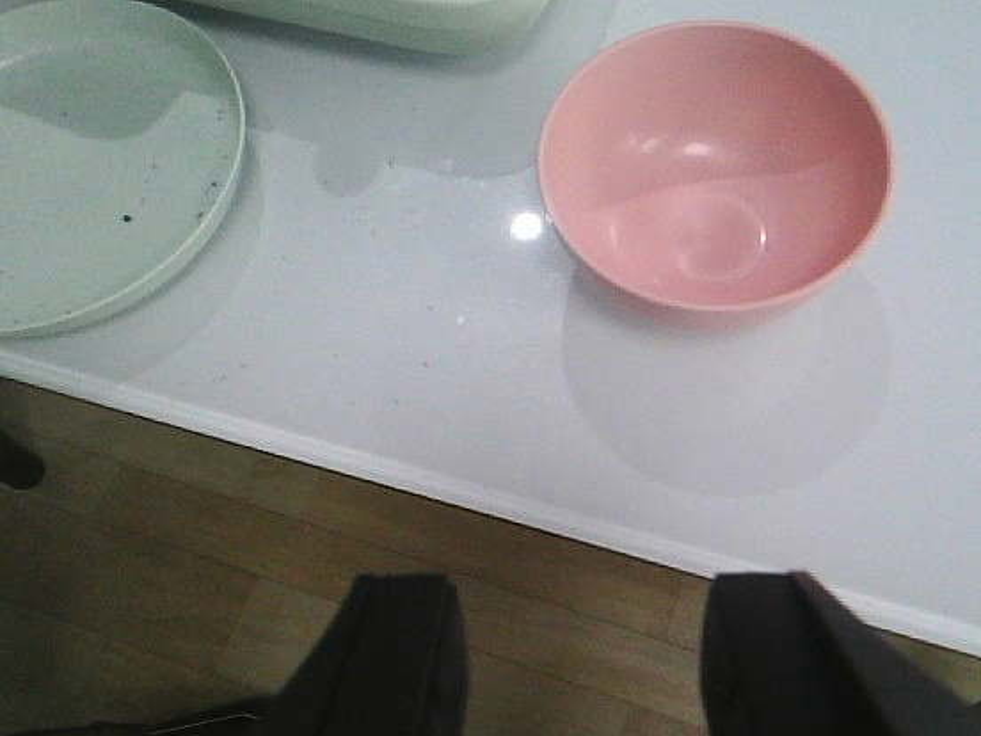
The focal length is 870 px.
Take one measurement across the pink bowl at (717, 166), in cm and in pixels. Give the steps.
Real size: about 13.3 cm
Edge pixels: (539, 166), (889, 166)
Size in the image = 889 - 539 = 350 px
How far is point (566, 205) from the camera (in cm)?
35.0
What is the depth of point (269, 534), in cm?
114.5
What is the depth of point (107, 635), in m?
1.110
